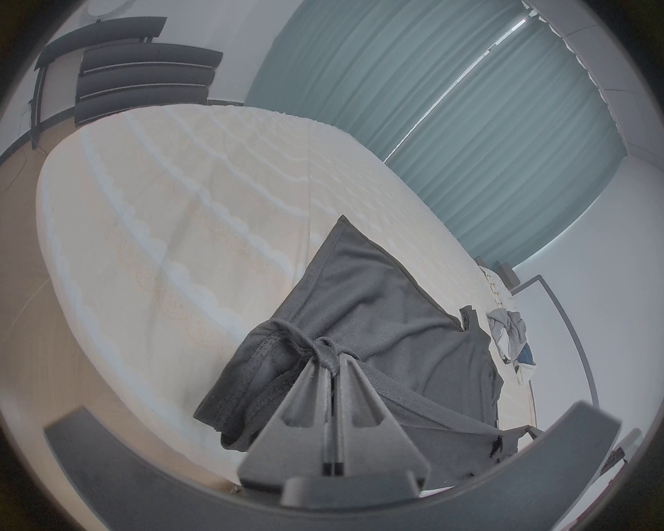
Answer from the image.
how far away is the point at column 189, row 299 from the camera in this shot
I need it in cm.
10.9 centimetres
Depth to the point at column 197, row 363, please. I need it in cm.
9.2 centimetres
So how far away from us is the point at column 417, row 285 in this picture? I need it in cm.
30.9 centimetres
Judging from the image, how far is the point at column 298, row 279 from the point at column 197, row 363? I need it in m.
0.111 metres
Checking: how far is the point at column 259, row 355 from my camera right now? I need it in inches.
4.2 inches
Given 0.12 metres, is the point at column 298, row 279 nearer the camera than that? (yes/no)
no
